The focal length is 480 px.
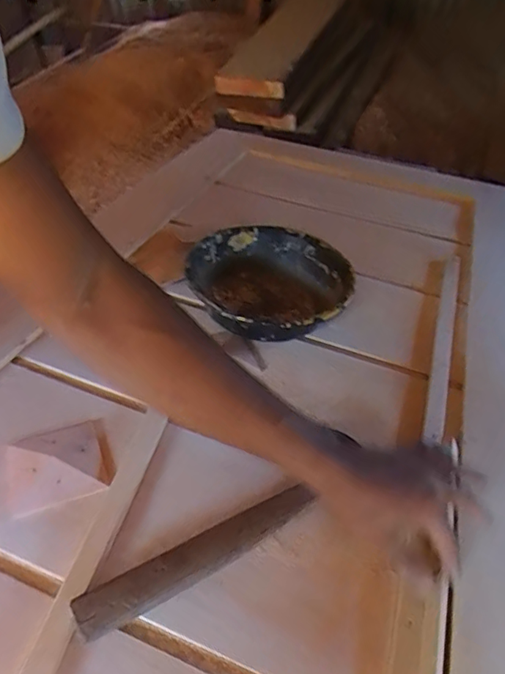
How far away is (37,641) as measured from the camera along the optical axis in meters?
0.387

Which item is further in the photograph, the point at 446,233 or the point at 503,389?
the point at 446,233

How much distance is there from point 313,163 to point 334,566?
927mm

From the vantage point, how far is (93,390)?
0.591m

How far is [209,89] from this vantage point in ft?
7.432

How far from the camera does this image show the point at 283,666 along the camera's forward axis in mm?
395

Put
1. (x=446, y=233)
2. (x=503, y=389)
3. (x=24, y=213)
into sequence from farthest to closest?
(x=446, y=233), (x=503, y=389), (x=24, y=213)

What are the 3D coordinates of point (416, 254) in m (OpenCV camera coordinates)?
(0.306, -0.154, 0.901)

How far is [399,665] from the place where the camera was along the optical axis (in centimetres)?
39.7

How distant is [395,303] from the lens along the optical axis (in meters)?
0.830

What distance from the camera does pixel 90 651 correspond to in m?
0.384

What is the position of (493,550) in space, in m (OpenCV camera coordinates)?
(0.255, 0.226, 0.513)

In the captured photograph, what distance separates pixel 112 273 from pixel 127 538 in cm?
25.9

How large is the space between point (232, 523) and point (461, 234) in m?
0.772

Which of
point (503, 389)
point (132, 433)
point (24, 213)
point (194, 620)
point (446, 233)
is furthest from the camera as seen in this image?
point (446, 233)

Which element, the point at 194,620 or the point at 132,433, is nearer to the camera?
the point at 194,620

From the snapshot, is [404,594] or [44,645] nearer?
[44,645]

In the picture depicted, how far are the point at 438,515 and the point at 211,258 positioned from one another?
49.0 cm

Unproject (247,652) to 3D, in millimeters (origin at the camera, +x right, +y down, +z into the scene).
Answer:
(-4, 260, 400)

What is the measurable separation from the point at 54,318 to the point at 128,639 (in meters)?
0.267

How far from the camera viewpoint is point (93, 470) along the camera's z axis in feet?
1.648

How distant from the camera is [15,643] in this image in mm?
386

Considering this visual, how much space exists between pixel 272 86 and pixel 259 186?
0.756 m
